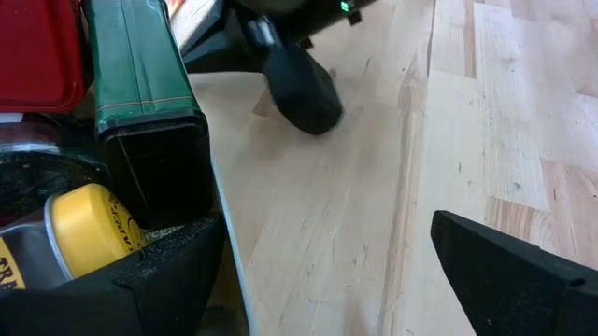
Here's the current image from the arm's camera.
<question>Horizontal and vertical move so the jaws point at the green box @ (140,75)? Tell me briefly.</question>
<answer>About 54 mm to the left and 52 mm up.</answer>
